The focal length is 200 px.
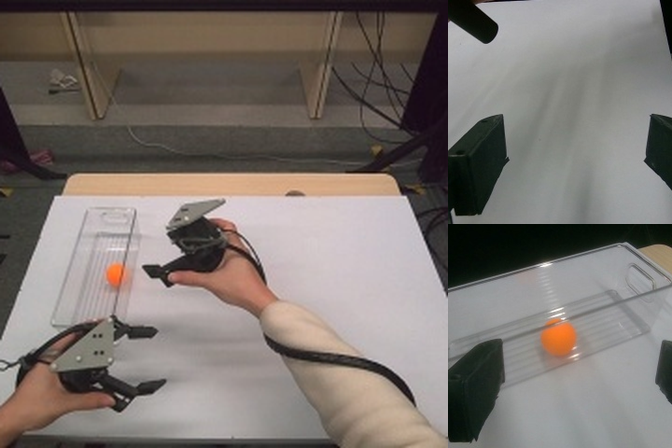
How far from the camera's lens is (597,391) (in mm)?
212

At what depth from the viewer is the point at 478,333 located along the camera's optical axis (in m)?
0.27

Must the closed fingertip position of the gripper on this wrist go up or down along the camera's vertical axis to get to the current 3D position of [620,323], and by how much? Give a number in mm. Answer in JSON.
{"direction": "up", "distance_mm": 22}

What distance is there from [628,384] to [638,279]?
0.13 metres

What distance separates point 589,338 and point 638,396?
0.08m

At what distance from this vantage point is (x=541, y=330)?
0.591 feet

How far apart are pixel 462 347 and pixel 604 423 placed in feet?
0.62

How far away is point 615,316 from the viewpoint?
0.683 ft

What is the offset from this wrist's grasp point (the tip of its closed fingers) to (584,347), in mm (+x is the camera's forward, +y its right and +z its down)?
(118, 18, 5)

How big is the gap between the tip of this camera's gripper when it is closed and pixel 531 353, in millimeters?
96

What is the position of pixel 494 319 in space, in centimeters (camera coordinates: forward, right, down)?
(26.6, -8.6, -2.1)

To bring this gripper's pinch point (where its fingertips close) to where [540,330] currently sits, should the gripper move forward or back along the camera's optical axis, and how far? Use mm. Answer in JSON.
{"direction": "forward", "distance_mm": 66}

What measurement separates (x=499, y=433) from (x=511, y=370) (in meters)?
0.06

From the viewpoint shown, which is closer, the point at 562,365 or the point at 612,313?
the point at 612,313

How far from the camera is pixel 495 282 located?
22.9 centimetres

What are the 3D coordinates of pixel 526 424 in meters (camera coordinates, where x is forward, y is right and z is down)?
(0.194, -0.032, 0.085)

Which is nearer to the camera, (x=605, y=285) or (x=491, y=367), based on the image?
(x=491, y=367)

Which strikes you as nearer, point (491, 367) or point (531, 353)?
point (491, 367)

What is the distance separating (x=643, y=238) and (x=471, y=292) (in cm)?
131.9

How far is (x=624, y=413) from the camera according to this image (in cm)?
19.6

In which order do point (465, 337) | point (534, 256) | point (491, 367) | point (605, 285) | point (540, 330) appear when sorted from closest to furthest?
1. point (491, 367)
2. point (540, 330)
3. point (465, 337)
4. point (605, 285)
5. point (534, 256)

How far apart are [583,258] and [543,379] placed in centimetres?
15.5

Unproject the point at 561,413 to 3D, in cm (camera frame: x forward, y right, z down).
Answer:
(19.9, 0.1, 7.7)

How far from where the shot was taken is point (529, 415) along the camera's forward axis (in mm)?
199

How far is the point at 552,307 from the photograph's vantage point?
0.958 ft

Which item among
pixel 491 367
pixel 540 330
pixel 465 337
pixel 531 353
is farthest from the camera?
pixel 465 337

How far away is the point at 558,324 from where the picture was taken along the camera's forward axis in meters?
0.18
